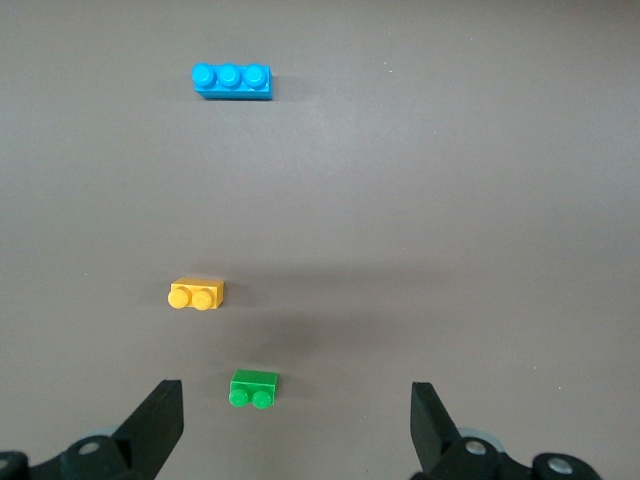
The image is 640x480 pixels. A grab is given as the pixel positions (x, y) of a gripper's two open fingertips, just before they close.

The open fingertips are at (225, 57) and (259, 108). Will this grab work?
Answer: Yes

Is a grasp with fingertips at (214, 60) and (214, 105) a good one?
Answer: Yes

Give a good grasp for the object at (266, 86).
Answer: [[234, 61], [235, 103]]

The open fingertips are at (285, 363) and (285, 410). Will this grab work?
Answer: No

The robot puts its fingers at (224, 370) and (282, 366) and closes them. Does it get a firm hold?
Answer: No

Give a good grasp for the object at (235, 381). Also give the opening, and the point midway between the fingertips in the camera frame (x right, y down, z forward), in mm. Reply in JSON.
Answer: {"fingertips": [[226, 387], [284, 382]], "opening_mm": 84, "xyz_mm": [-98, 204, 560]}

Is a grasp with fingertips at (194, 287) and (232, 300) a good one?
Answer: No

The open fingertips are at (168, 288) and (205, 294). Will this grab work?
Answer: No

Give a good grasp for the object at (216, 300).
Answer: [[198, 266], [201, 318]]

